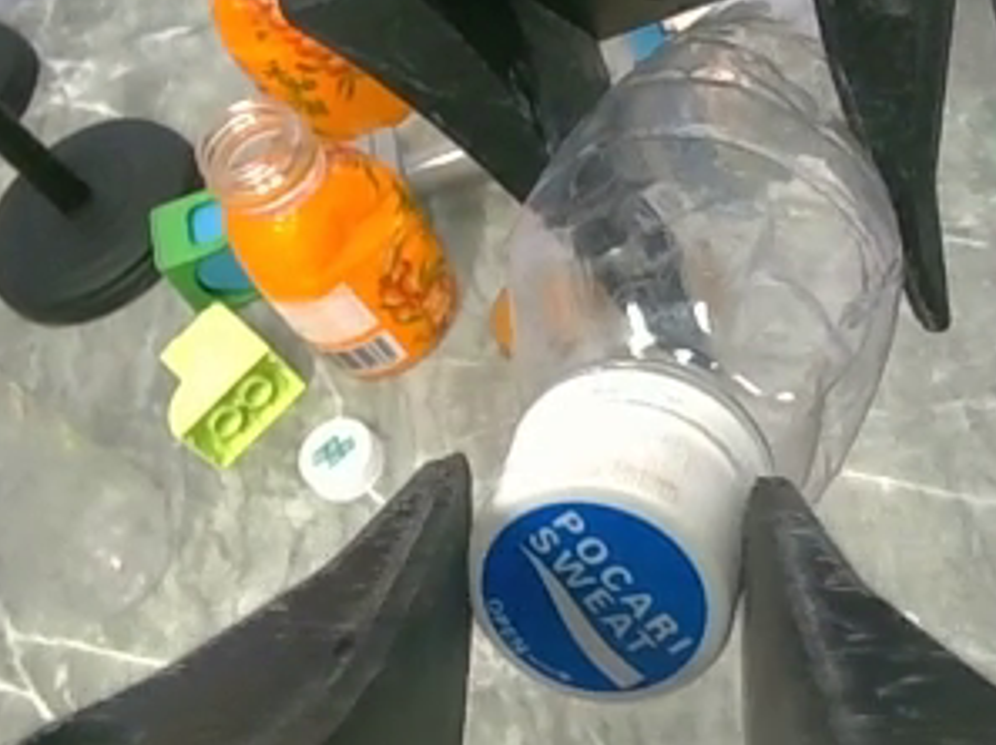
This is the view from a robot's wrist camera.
Query: In terms of width, is the yellow-green block @ (233,394) larger than 4 inches? Return a boolean.
Result: false
Query: Keeping the yellow-green block @ (233,394) where it is, which way must the cap @ (615,518) be moved to reach it, right or left?
Result: left
Query: Considering only the image's vertical axis, to reach the small orange bottle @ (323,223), which way does the cap @ (615,518) need to move?
Result: up
